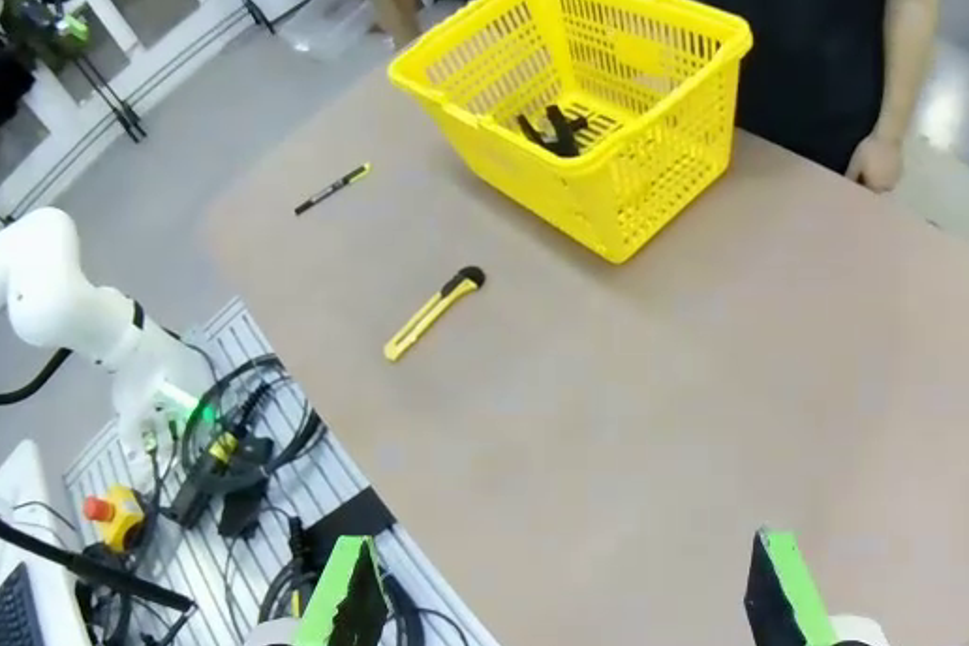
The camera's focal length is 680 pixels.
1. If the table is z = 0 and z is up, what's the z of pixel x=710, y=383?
0.0 centimetres.
